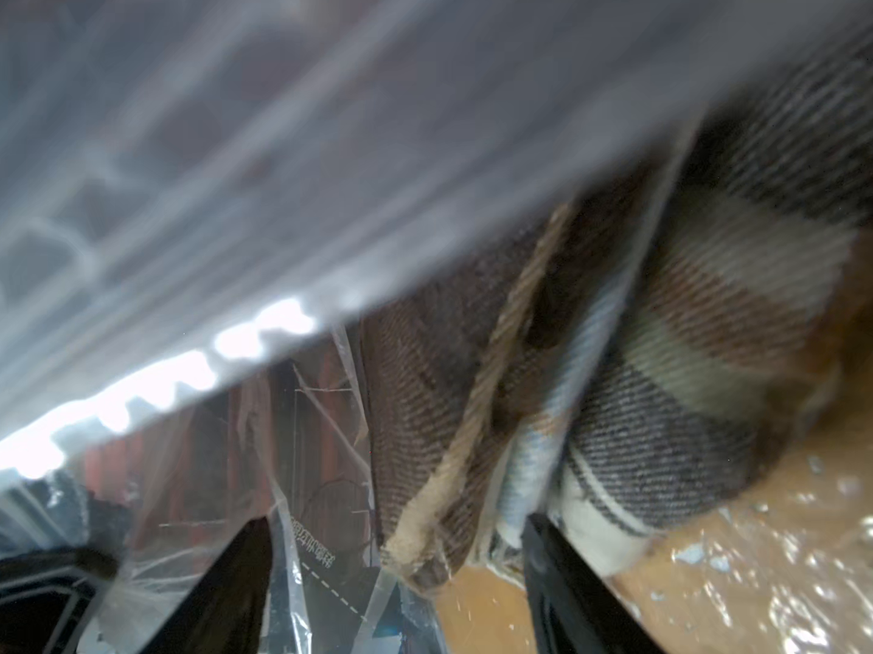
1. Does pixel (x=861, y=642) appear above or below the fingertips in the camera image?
below
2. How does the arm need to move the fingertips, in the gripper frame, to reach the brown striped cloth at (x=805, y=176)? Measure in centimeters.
right 7.6cm, up 7.5cm and forward 1.3cm
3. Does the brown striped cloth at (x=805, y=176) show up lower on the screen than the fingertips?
no
